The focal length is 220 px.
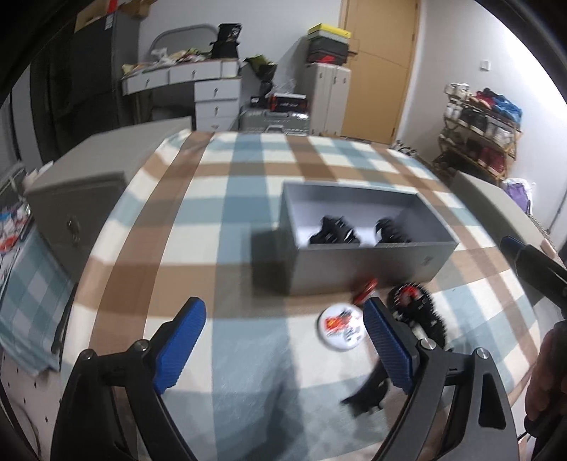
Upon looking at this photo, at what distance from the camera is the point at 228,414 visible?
4.51 inches

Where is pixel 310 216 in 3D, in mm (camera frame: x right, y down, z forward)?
(30, -29, 247)

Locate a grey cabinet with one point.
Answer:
[82,199]

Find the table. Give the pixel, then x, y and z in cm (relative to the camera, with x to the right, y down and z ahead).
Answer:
(227, 199), at (-8.0, -6.1, 29.7)

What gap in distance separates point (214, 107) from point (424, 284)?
5.557 ft

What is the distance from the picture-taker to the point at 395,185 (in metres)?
0.393

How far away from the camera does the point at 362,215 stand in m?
0.263

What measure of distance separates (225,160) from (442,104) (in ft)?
7.269

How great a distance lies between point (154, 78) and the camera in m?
1.045

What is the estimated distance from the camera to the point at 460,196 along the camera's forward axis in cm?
45.4

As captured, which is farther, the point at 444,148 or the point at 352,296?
the point at 444,148

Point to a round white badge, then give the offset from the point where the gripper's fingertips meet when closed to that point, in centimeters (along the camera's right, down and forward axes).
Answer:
(342,328), offset (5.0, 3.8, 4.0)

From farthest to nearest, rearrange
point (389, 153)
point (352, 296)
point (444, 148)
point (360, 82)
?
1. point (360, 82)
2. point (444, 148)
3. point (389, 153)
4. point (352, 296)

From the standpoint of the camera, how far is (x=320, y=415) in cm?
11.9

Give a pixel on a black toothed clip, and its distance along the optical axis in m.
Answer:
(367, 394), 0.125 m

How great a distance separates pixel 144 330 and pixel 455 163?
1.967m

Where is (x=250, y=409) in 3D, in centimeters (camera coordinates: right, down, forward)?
(-2.4, 11.7, 12.0)

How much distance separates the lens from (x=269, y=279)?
20.6 centimetres

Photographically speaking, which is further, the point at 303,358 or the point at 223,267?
the point at 223,267

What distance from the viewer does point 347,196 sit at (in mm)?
243

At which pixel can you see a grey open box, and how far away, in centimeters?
(358, 264), 17.2 centimeters

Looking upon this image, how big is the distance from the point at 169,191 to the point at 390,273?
1.060 feet
